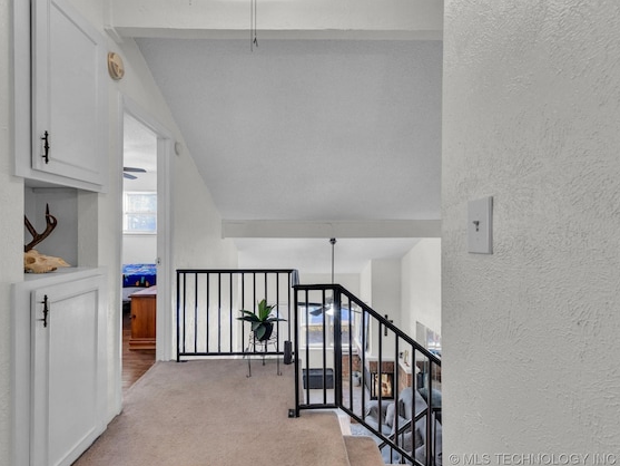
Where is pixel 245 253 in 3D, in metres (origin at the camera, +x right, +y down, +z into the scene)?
(-1.27, 0.41, 7.18)

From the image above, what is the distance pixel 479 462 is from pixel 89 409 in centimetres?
193

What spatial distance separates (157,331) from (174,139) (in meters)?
1.80

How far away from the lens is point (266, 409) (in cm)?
248

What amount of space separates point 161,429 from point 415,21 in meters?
3.02

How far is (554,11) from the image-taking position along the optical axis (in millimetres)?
617

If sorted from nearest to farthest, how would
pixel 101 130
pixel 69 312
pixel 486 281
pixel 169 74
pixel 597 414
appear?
pixel 597 414 → pixel 486 281 → pixel 69 312 → pixel 101 130 → pixel 169 74

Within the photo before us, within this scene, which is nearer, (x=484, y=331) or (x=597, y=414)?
(x=597, y=414)

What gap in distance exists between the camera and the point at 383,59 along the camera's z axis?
10.2 ft

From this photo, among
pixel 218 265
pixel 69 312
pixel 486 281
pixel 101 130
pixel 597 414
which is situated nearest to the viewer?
pixel 597 414

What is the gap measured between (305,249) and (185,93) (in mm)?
4254

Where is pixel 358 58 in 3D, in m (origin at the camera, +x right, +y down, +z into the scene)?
(0.40, -1.44, 3.07)

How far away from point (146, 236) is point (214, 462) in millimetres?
6712

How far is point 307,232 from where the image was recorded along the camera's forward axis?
5.63 m

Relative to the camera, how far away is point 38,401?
4.95ft

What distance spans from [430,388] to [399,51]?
8.61 feet

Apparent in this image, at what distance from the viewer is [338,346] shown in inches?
97.2

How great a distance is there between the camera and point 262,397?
2.68 m

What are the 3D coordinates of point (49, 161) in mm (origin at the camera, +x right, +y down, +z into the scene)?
(-1160, -319, 1598)

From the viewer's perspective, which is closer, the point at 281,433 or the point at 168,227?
the point at 281,433

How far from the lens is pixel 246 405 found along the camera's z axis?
2.55 meters

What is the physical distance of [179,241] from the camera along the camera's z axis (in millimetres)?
3553

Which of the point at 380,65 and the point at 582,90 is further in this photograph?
the point at 380,65
